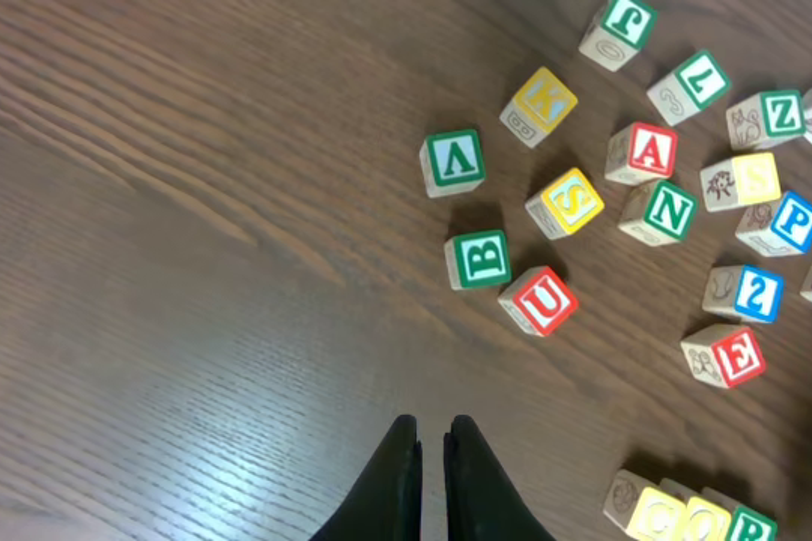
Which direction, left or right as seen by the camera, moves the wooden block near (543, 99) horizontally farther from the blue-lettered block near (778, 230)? Left
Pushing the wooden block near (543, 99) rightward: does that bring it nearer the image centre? No
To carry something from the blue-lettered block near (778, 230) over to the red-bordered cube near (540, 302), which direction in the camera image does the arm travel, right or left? Left
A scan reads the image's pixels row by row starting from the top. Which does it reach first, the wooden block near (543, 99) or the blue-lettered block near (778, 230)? The wooden block
